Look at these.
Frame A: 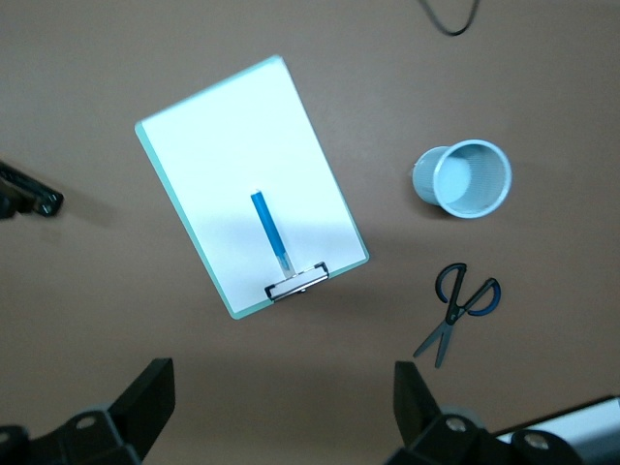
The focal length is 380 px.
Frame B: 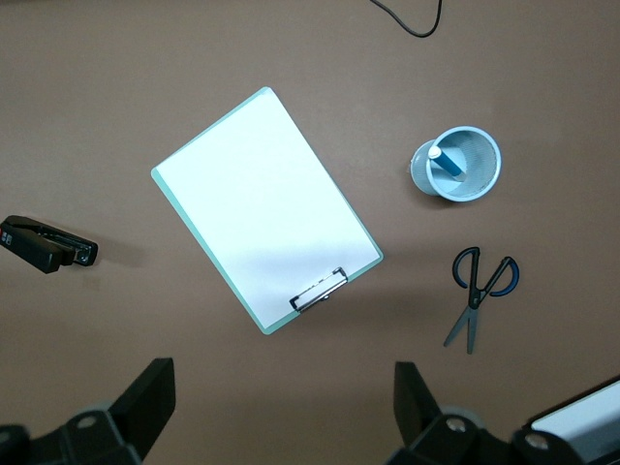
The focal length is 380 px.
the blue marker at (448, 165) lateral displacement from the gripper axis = 192mm right
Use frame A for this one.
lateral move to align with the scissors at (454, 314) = 222mm right
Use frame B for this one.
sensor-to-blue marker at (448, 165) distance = 490mm
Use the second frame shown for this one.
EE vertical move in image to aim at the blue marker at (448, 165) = up
